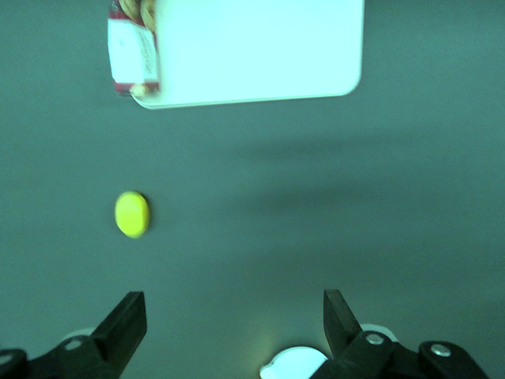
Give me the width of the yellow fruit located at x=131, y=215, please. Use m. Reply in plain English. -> That'd be about 0.062 m.
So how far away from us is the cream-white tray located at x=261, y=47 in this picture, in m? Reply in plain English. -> I'd estimate 0.490 m.
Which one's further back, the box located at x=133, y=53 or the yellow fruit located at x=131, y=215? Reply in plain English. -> The yellow fruit lies farther out.
